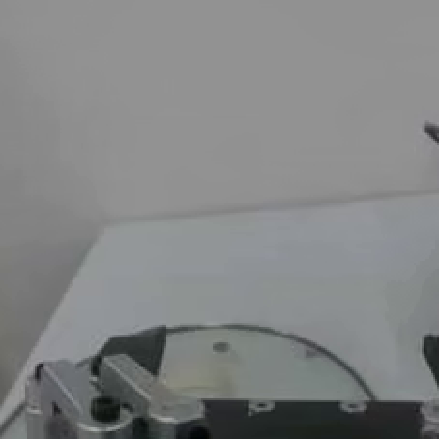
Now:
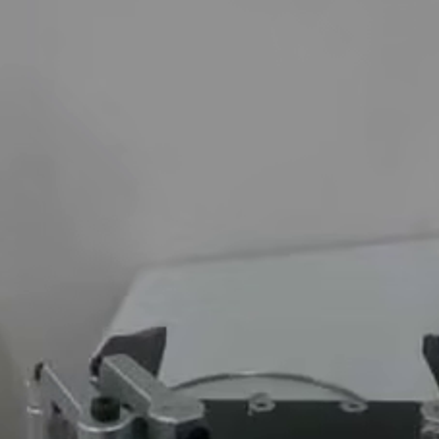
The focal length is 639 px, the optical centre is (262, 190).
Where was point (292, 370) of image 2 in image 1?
[255, 322]
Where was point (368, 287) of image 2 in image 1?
[331, 244]
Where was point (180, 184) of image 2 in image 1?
[145, 140]
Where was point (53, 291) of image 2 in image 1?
[14, 247]
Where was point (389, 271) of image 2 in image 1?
[352, 229]
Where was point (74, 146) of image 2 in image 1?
[37, 98]
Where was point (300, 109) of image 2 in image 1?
[267, 66]
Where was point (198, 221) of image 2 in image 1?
[163, 178]
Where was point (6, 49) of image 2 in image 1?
out of view
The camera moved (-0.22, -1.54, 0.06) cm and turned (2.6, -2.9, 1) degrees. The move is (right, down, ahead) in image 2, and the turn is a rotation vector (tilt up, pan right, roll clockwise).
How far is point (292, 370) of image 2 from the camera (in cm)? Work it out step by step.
In image 1: (255, 322)
Lens distortion: small
Without the rotation = (255, 322) rotated by (-2.6, 2.9, -1) degrees = (290, 352)
Shift in y = 352 - 370 = -18 px
Pixels from centre = 352 - 190 = 162 px
Depth = (focal length * move down - pixels from centre * move ahead) / shift = (639 * (-1.54) - 162 * 0.06) / (-18) = (-984.06 - 9.72) / (-18) = -993.78 / (-18) = 55.2 cm
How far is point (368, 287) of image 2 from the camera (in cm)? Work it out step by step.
In image 1: (331, 244)
Lens distortion: small
Without the rotation = (331, 244) rotated by (-2.6, 2.9, -1) degrees = (366, 272)
Shift in y = 272 - 287 = -15 px
Pixels from centre = 272 - 190 = 82 px
Depth = (focal length * move down - pixels from centre * move ahead) / shift = (639 * (-1.54) - 82 * 0.06) / (-15) = (-984.06 - 4.92) / (-15) = -988.98 / (-15) = 65.9 cm
